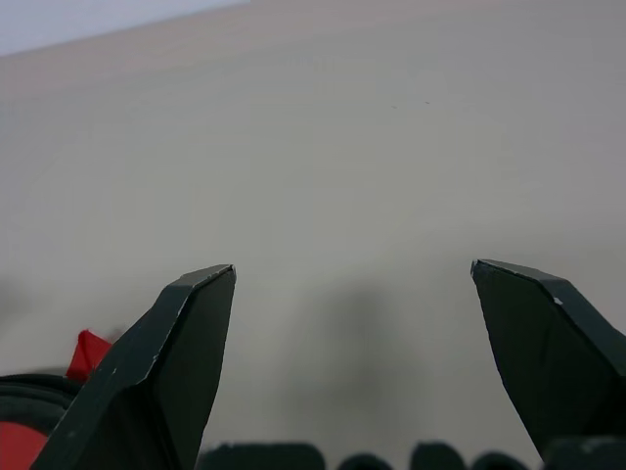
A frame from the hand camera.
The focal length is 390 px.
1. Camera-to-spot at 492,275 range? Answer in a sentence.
The camera is separated from the spot at 492,275 by 0.092 meters.
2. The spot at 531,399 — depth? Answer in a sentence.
Measured from the camera, the spot at 531,399 is 0.076 meters away.
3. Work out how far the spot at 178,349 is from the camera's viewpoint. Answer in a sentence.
The distance from the camera to the spot at 178,349 comes out to 0.065 meters.
